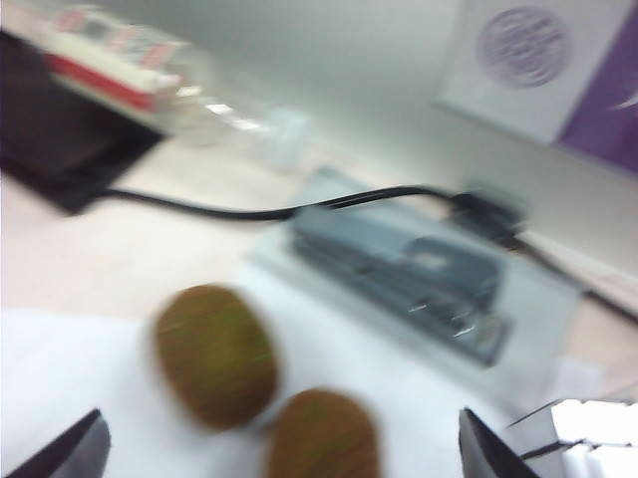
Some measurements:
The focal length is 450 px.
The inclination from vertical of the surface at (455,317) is 65 deg.
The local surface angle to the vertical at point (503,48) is 2 deg.
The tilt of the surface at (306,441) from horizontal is 24 deg.
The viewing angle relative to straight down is 31 deg.
